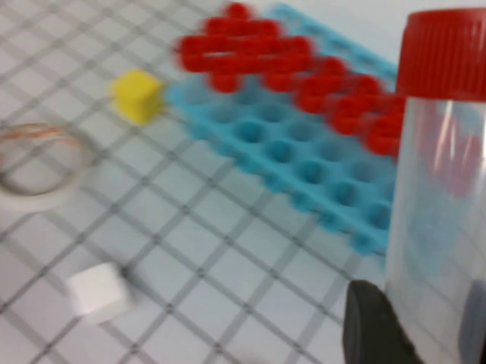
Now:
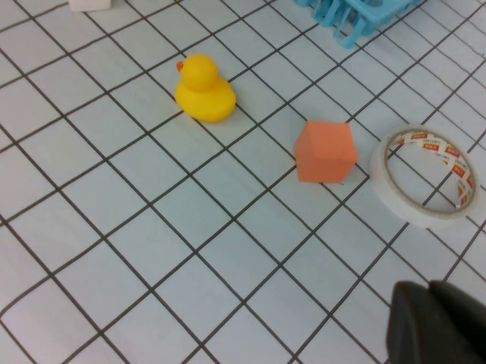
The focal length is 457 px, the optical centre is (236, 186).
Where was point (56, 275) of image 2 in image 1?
out of view
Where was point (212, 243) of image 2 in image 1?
out of view
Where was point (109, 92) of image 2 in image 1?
out of view
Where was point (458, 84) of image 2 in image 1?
out of view
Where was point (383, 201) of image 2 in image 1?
out of view
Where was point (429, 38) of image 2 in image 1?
out of view
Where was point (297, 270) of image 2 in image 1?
out of view
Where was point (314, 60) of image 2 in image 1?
hidden
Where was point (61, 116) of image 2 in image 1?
out of view
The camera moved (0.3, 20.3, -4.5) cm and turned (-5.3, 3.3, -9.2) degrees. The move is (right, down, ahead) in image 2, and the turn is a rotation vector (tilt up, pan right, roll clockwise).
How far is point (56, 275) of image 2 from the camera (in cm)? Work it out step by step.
In image 1: out of view, so can't triangulate
Depth ≈ 29.7 cm
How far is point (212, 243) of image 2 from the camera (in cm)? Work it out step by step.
In image 1: out of view, so can't triangulate
Depth ≈ 33.3 cm
